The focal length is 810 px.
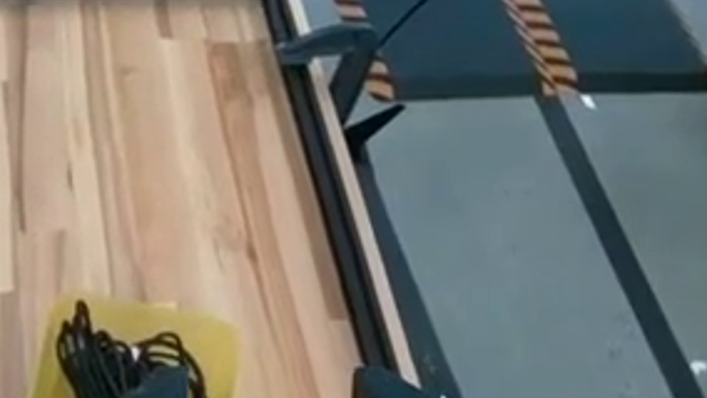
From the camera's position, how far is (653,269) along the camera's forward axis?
202.0 cm

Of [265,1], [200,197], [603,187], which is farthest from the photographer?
[603,187]

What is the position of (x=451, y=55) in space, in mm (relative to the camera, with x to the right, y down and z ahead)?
(242, -370, 2235)

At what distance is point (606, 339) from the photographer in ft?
6.093

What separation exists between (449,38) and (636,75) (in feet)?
1.788

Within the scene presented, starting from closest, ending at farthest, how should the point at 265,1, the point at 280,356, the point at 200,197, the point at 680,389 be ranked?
the point at 280,356 < the point at 200,197 < the point at 265,1 < the point at 680,389

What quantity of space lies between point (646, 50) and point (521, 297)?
1.013 metres

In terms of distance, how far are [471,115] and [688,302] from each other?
0.656 metres

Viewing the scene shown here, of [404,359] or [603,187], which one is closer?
[404,359]

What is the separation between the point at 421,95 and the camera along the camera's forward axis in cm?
211.3

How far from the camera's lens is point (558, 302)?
187.4 cm

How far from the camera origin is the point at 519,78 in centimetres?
227.2

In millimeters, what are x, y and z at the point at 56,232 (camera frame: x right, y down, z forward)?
(-231, 25, 601)

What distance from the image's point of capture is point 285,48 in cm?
75.6

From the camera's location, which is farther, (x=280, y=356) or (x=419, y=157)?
(x=419, y=157)

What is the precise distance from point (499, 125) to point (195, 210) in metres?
1.568

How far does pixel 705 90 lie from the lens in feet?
8.146

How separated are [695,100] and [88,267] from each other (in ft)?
7.148

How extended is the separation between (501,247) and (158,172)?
4.411 ft

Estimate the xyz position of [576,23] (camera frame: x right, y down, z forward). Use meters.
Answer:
(0.609, -0.490, 2.485)

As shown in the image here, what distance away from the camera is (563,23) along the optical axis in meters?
2.467

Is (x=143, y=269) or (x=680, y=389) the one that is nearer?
(x=143, y=269)

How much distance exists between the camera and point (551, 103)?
7.383ft
